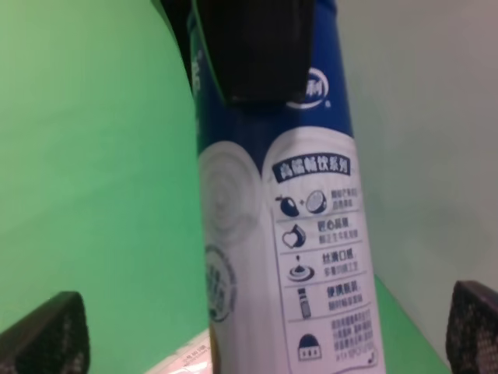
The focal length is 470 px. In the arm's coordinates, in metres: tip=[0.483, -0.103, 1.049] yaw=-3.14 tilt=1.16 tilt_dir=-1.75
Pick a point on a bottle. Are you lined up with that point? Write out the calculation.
Bottle: pixel (272, 234)
Spot straight below the gripper: (252, 314)
Offset right in the picture ≈ 0.000 m
Offset up in the picture ≈ 0.017 m
Picture right, in the arm's axes = (cos(yaw), sin(yaw)) = (cos(-3.14), sin(-3.14)) = (-1.000, -0.002)
Picture up, in the arm's axes = (-sin(yaw), cos(yaw)) = (0.002, -1.000)
Move = offset right × picture right + offset up × picture up = 0.000 × (-1.000, -0.002) + 0.017 × (0.002, -1.000) = (0.000, -0.017) m
New position = tip + move = (0.483, -0.103) + (0.000, -0.017) = (0.483, -0.120) m
Distance to move = √(0.000² + (-0.017)²) = 0.017 m
Lined up (within 0.02 m)? 0.017 < 0.02, so yes
